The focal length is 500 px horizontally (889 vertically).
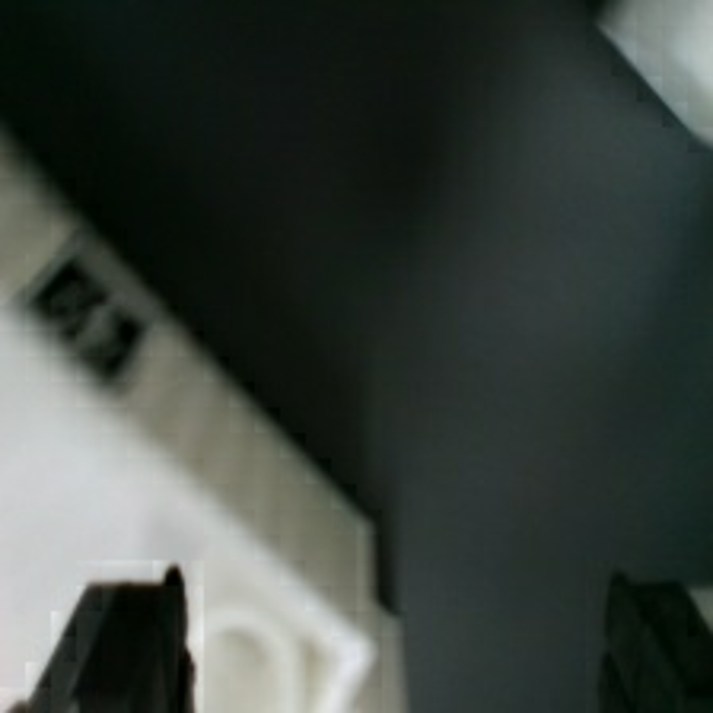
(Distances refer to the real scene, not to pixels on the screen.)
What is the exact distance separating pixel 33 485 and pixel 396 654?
11.1 centimetres

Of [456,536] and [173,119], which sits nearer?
[173,119]

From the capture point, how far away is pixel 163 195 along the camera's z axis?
0.422ft

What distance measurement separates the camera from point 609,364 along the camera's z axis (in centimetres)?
14.7

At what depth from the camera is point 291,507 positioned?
134mm

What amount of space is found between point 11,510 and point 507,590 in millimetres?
151

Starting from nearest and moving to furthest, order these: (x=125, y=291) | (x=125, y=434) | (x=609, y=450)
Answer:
(x=125, y=434) < (x=125, y=291) < (x=609, y=450)

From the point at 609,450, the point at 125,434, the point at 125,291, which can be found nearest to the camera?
the point at 125,434

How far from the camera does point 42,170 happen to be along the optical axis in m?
0.125

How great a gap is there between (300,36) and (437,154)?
38mm

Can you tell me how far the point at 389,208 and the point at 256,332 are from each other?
41 millimetres

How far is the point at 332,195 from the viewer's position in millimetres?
131

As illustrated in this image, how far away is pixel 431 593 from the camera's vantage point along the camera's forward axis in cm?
16.2

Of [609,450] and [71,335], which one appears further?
[609,450]

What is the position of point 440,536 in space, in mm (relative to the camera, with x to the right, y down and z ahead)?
(25, 33, 158)

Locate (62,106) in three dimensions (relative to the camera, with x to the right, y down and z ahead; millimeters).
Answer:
(-73, -33, 122)

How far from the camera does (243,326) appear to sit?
0.453 feet

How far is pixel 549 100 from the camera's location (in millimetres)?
128

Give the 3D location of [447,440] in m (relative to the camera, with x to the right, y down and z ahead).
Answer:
(0.026, 0.015, 0.150)

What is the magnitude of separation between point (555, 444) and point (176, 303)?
0.112 m

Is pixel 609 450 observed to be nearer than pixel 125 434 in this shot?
No

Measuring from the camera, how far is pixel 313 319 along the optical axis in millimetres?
139

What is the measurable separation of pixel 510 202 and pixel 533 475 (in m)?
0.050
